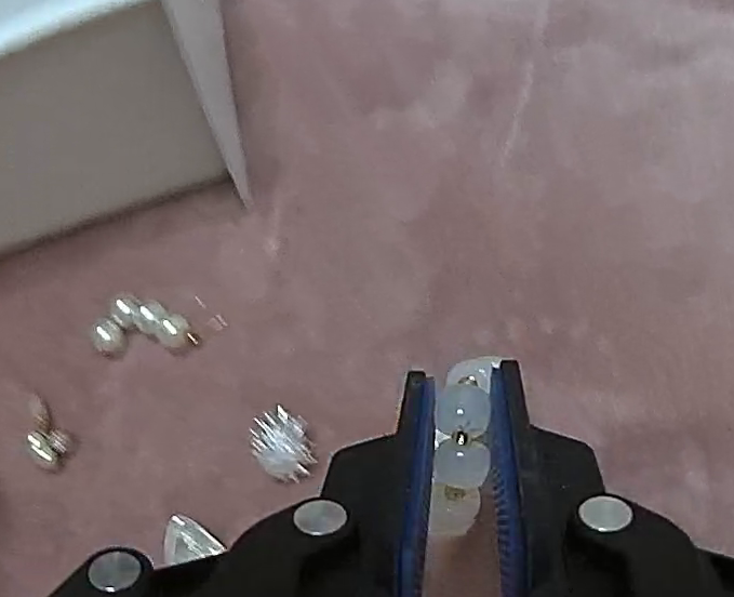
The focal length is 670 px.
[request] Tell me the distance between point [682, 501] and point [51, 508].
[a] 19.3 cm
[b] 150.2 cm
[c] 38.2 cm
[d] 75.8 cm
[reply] [a] 19.3 cm
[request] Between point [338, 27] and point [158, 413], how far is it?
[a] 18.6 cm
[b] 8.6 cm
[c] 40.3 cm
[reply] [a] 18.6 cm
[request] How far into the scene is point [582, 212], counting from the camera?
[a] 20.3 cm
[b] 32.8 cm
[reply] [a] 20.3 cm
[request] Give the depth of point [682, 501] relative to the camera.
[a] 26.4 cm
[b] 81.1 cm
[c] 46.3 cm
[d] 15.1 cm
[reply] [d] 15.1 cm
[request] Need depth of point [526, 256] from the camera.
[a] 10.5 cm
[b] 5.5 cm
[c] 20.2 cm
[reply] [c] 20.2 cm
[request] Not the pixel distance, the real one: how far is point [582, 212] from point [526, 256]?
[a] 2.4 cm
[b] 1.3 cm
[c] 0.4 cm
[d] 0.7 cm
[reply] [a] 2.4 cm
